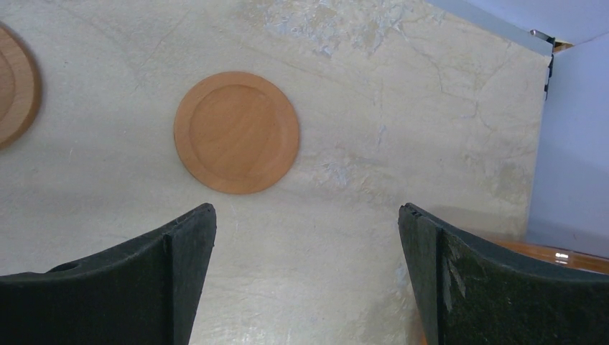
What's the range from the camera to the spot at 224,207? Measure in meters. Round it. 0.23
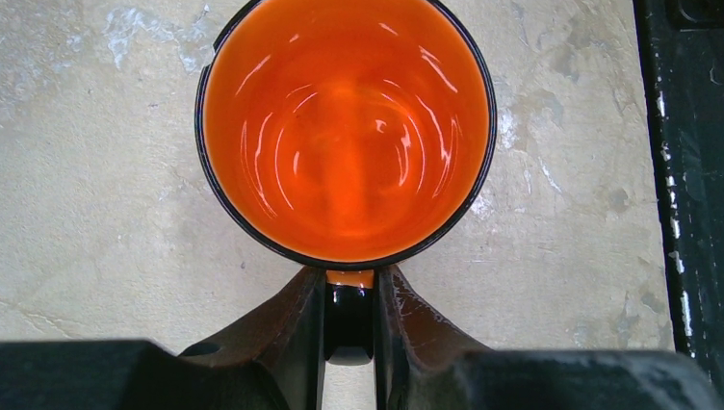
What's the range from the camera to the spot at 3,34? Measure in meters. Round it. 0.21
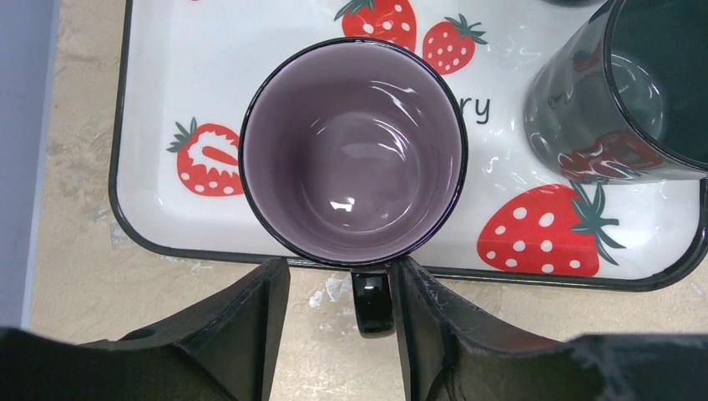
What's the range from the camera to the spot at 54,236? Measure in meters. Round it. 0.24
